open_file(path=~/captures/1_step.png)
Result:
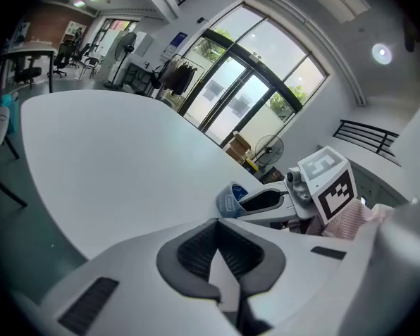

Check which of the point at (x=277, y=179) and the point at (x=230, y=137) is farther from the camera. the point at (x=230, y=137)
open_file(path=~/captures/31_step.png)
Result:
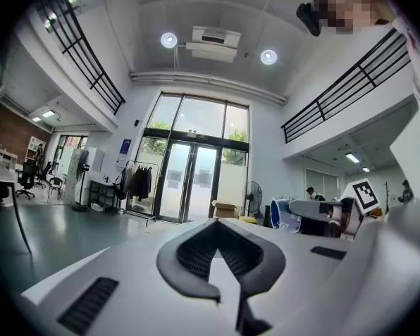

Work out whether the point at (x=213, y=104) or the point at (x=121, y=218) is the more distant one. the point at (x=213, y=104)
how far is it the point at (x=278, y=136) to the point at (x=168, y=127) ~3.74 metres
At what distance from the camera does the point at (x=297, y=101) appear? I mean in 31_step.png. ~2.65 metres
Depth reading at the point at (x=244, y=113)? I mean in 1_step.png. ~2.61 metres
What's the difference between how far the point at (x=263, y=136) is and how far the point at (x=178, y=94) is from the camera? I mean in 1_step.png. ~0.61 metres
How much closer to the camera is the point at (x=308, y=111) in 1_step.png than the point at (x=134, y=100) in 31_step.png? 1.03 metres
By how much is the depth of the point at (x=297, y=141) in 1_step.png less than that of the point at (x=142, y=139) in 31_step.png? 0.66 metres
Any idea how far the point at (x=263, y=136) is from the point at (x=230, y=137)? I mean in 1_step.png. ~0.93 metres
